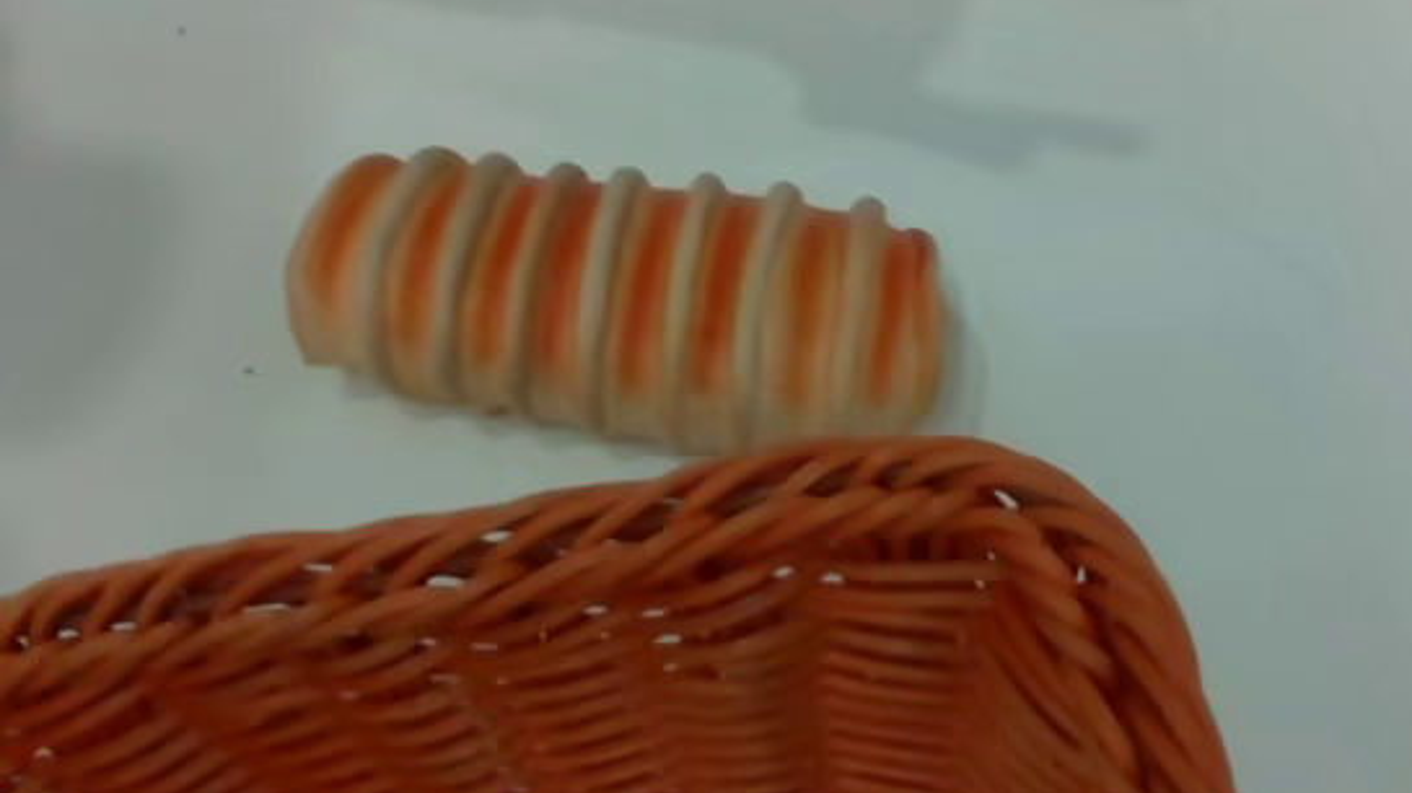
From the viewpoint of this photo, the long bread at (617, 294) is 31.2 centimeters away.
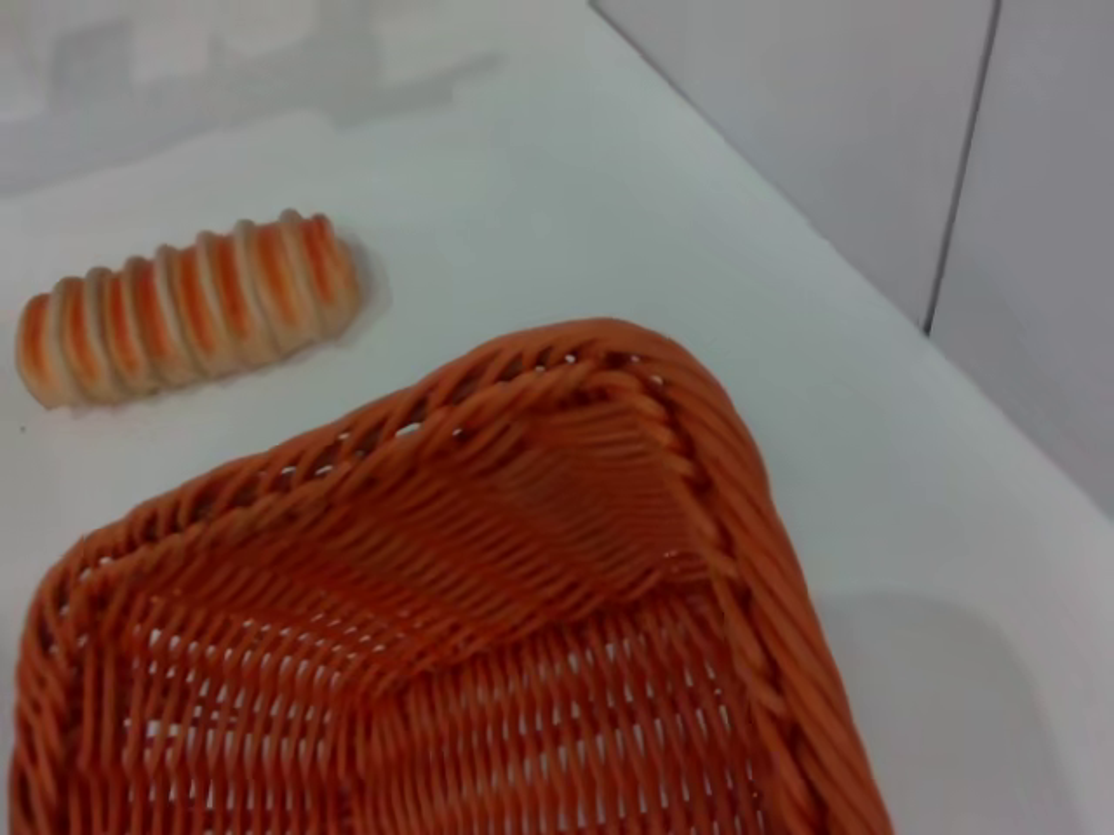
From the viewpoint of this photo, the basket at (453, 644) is 34.3 centimeters away.
